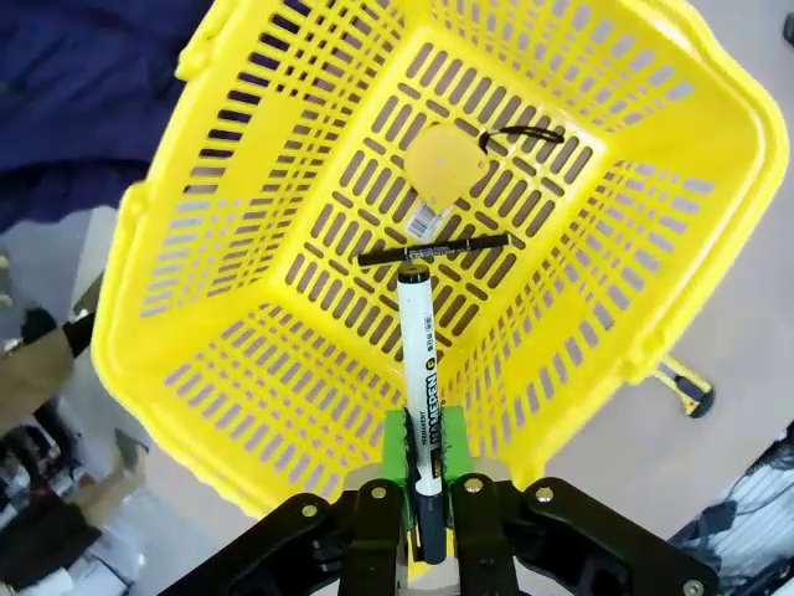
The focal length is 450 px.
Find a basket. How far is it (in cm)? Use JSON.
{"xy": [645, 248], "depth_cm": 20.7}
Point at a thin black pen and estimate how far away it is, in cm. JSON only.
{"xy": [436, 248], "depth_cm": 36.3}
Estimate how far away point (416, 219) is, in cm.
36.7
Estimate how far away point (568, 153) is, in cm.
32.8
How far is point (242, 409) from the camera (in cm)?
30.3
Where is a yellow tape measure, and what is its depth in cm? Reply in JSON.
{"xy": [446, 162], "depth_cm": 32.8}
